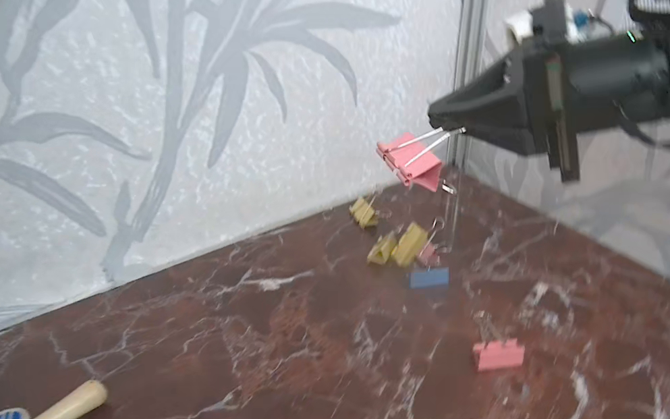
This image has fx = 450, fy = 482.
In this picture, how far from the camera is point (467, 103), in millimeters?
299
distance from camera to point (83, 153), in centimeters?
57.1
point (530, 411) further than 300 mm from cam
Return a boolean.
true
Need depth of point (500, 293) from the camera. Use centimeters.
54.9
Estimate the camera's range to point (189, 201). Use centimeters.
65.3
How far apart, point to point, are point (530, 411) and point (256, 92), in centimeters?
49.9
